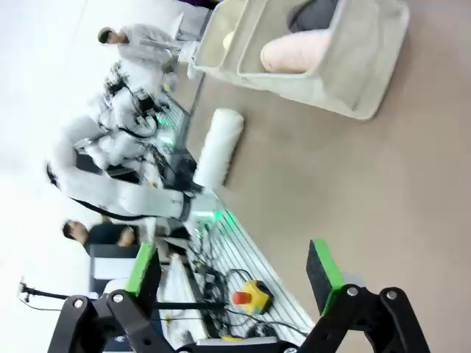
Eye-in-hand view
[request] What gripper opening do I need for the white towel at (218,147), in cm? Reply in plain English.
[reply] The white towel at (218,147) measures 7.8 cm across.
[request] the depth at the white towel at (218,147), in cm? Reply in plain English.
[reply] Seen from the camera, the white towel at (218,147) lies at a depth of 68.5 cm.
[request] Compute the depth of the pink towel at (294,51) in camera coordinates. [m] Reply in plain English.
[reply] The distance between the lens and the pink towel at (294,51) is 0.422 m.
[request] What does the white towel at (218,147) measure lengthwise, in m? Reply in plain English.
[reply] Tip to tip, the white towel at (218,147) measures about 0.219 m.
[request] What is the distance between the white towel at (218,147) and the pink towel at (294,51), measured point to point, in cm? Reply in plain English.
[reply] In the real scene, the white towel at (218,147) and the pink towel at (294,51) are separated by 33.1 cm, point to point.
